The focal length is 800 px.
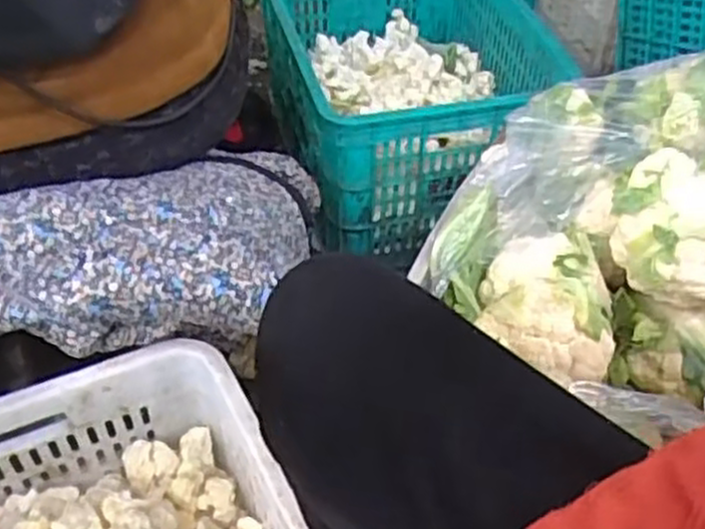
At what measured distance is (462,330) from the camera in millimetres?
489

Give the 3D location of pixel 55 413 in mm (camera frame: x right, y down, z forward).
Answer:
(-255, 130, 711)

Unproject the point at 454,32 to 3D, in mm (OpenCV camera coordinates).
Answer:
(187, -416, 1467)

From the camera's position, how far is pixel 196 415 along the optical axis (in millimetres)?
774

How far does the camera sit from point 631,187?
0.793 meters

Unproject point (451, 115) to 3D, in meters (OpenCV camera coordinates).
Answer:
(0.124, -0.182, 0.997)

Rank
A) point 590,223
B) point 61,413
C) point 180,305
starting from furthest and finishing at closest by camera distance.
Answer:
point 590,223 → point 61,413 → point 180,305

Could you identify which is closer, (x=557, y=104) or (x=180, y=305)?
(x=180, y=305)

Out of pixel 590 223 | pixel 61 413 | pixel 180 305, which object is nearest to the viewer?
pixel 180 305

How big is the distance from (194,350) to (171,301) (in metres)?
0.095

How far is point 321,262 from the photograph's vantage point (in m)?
0.489

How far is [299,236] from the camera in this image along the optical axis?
0.770m

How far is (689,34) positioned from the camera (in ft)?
3.714

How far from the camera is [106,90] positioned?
67.8 centimetres

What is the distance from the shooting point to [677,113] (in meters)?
0.830

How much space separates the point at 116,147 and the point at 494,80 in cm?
73.1

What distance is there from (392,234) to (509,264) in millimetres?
360

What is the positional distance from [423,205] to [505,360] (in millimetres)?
630

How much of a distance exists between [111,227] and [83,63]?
0.422 feet

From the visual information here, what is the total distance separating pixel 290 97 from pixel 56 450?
0.672 m

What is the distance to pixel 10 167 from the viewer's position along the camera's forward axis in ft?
2.312

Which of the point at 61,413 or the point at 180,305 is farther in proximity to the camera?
the point at 61,413
